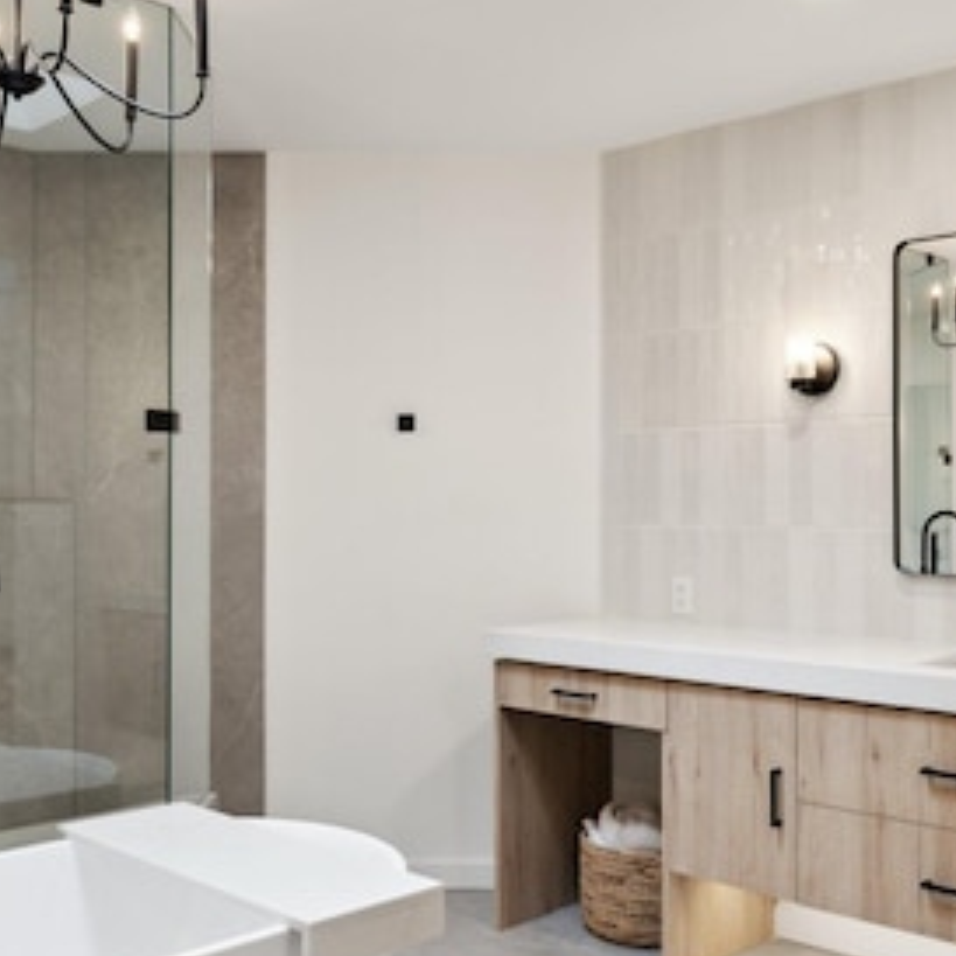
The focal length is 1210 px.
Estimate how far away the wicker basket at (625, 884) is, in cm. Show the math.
Endpoints: (583, 833), (657, 949)
Physical size ≈ 40.2 cm
Size in the image = √((657 − 583)² + (949 − 833)²) = 138 px
Distance = focal length × physical size / size in the image = 1210 × 40.2 / 138 = 352.5 cm
